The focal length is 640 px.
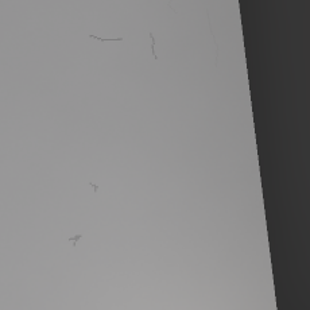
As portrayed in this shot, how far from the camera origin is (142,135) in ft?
0.532

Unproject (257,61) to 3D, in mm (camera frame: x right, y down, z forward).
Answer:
(27, -24, 162)

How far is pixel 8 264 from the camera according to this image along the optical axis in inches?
5.78

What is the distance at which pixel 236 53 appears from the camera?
17.5 centimetres

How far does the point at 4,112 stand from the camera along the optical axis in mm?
161

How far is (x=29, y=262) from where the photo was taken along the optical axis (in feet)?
0.484

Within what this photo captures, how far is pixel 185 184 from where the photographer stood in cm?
15.8

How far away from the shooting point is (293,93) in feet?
0.439

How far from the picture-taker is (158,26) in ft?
0.576

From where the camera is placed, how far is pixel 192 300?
14.7 cm
